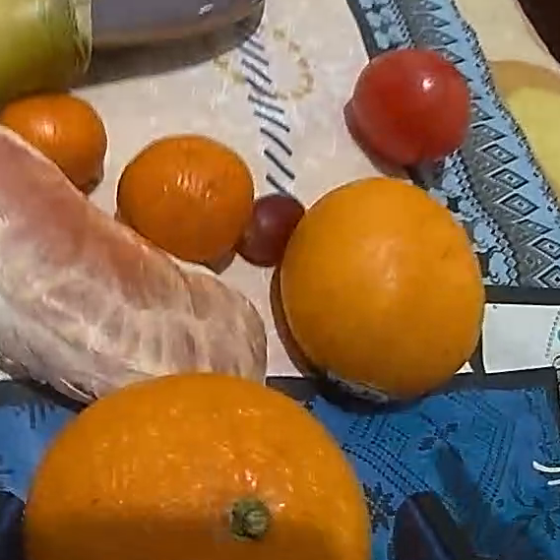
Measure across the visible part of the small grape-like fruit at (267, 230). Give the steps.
True size ≈ 2.4 cm
Endpoints: (251, 264), (286, 195)
Size in pixels = √((286 - 251)² + (264 - 195)²) = 77 px
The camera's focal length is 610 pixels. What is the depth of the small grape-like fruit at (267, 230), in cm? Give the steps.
Depth = focal length × true size / size in pixels = 610 × 2.4 / 77 = 19.0 cm
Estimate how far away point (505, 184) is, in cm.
24.9
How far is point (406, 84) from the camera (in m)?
0.21
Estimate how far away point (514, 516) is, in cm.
16.7
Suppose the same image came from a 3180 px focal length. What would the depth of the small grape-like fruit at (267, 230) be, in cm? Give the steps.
Depth = focal length × true size / size in pixels = 3180 × 2.4 / 77 = 99.1 cm
